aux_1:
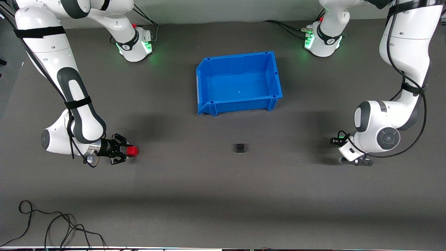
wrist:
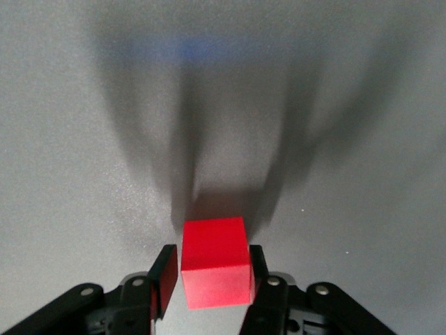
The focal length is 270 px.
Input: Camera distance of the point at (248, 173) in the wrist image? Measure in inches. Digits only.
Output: 5.7
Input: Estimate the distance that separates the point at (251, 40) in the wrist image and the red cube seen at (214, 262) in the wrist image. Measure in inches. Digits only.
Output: 4.0
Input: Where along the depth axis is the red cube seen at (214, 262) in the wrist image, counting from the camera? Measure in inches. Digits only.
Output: 5.2
